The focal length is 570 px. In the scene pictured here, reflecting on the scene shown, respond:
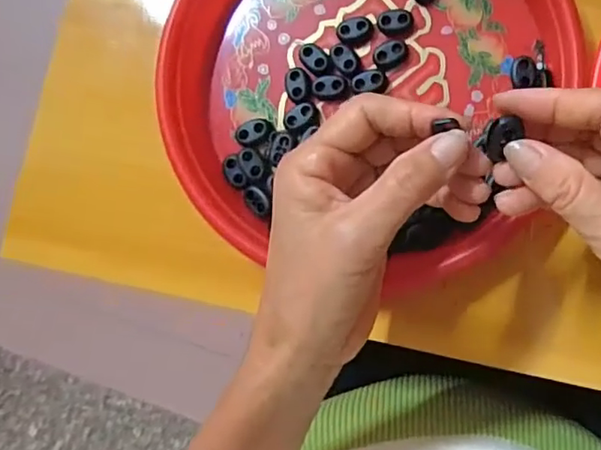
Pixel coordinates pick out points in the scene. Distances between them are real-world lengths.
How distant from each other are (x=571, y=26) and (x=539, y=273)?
5.54 inches

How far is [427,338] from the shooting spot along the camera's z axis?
338mm

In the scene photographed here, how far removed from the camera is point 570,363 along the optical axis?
0.313 m

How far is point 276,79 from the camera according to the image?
1.163 ft

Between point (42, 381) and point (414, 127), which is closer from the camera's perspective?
point (414, 127)

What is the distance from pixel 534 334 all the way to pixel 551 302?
0.070 feet

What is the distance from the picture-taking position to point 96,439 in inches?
38.11

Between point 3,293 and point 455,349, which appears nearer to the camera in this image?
point 455,349

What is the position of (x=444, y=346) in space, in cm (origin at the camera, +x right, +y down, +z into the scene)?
(8.5, 7.1, 33.7)

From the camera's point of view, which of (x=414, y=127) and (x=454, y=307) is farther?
(x=454, y=307)

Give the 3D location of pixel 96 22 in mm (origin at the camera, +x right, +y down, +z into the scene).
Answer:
(-138, -141, 410)

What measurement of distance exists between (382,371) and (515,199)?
207 millimetres

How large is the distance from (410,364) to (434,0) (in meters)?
0.245

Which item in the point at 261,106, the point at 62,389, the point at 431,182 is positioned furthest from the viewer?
the point at 62,389

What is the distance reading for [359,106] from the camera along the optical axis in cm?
24.2

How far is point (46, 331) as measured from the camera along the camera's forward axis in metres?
0.984

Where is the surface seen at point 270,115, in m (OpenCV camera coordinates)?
(-0.017, -0.068, 0.355)

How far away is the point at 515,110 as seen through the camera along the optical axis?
220 millimetres

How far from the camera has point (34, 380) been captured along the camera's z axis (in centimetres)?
99.3

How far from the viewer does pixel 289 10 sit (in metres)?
0.352

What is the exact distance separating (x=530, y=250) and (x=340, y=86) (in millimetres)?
148

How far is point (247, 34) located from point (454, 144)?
18.6 centimetres

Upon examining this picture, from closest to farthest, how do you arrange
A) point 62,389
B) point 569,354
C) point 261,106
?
1. point 569,354
2. point 261,106
3. point 62,389
